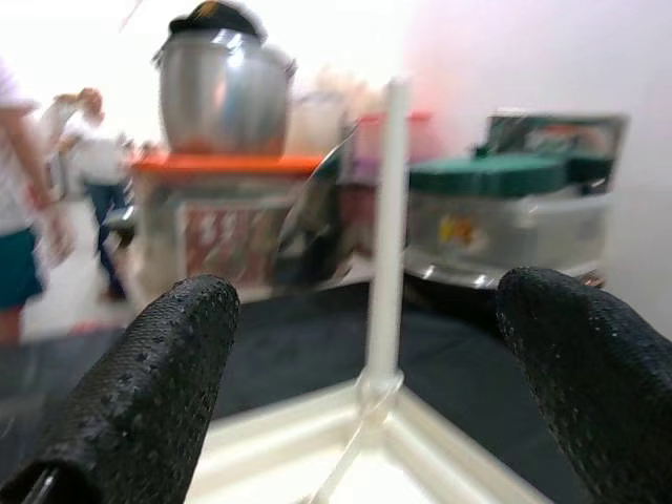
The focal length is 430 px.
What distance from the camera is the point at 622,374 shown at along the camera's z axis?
65 mm

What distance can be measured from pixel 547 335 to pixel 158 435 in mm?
70

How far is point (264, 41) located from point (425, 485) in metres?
0.794

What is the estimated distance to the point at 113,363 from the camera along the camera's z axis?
0.063 m

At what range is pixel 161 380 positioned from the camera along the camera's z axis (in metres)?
0.063

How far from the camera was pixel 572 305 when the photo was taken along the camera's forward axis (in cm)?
7.8

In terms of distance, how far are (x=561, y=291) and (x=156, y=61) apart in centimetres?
87.5

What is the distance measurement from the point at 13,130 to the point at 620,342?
3.980ft

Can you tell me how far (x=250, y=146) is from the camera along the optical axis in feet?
2.628

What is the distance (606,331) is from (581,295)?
1.0 centimetres

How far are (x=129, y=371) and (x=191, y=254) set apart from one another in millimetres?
752

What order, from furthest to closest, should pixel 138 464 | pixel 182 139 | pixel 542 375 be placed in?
1. pixel 182 139
2. pixel 542 375
3. pixel 138 464

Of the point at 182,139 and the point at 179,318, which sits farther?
the point at 182,139

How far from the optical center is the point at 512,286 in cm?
9.6

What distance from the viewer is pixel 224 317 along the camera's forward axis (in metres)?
0.091

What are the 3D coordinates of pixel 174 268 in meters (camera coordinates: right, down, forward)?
(-0.299, 0.029, 0.773)

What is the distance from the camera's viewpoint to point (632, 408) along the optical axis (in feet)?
0.204

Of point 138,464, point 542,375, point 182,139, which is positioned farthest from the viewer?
point 182,139

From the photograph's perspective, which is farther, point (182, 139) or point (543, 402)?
point (182, 139)

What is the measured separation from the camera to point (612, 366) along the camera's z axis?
0.066 m

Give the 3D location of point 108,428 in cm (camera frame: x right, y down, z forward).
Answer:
(-3.0, 2.3, 5.6)

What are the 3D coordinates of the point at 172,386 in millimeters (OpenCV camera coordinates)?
(-25, 20, 64)
